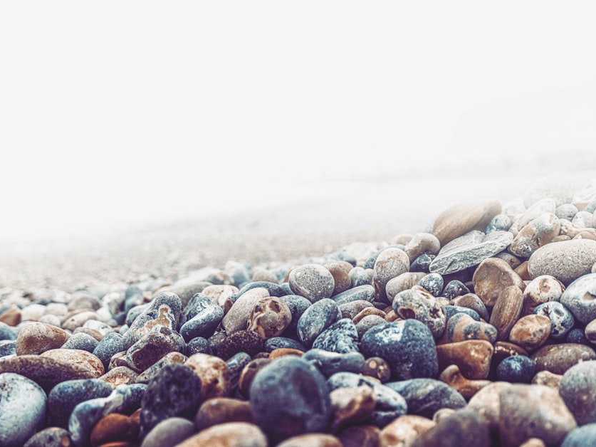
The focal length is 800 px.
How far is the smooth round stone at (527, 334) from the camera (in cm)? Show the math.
Endpoints: (509, 332), (550, 332)
Actual size ~ 3.1 cm
Apparent size = 550 - 509 = 41 px
Depth = focal length * actual size / apparent size = 800 * 3.1 / 41 = 60.5 cm
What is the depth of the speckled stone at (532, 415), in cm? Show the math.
Endpoints: (497, 421), (576, 422)
Actual size ~ 4.9 cm
Apparent size = sqrt((576 - 497)**2 + (422 - 421)**2) = 79 px
Depth = focal length * actual size / apparent size = 800 * 4.9 / 79 = 49.6 cm
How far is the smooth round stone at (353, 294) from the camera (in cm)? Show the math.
Endpoints: (332, 297), (375, 293)
Actual size ~ 3.7 cm
Apparent size = sqrt((375 - 332)**2 + (297 - 293)**2) = 43 px
Depth = focal length * actual size / apparent size = 800 * 3.7 / 43 = 68.8 cm
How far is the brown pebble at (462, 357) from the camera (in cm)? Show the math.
Endpoints: (437, 358), (492, 358)
Actual size ~ 3.9 cm
Apparent size = 492 - 437 = 55 px
Depth = focal length * actual size / apparent size = 800 * 3.9 / 55 = 56.7 cm
